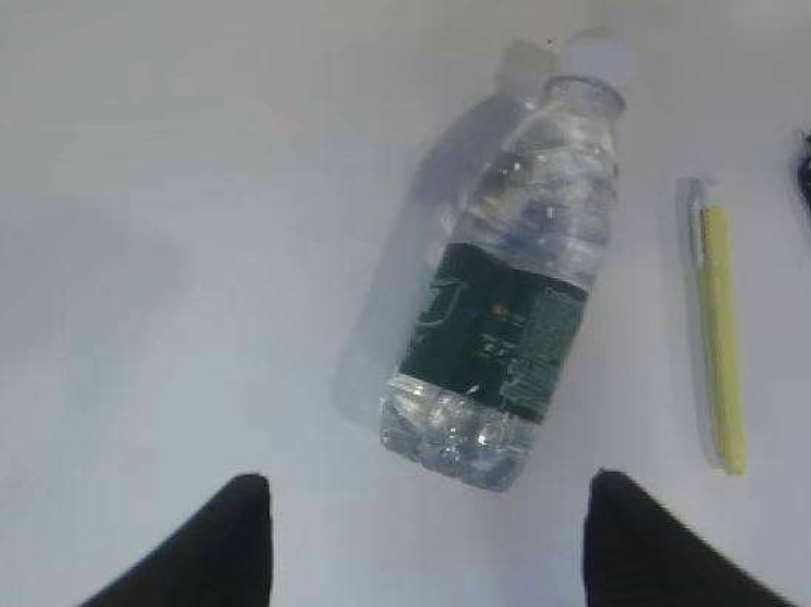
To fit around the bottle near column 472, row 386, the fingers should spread 2.2 in.
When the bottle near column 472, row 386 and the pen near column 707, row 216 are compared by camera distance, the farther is the pen.
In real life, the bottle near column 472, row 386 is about 7.0 in long.
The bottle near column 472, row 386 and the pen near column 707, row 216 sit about 5.5 in from each other.
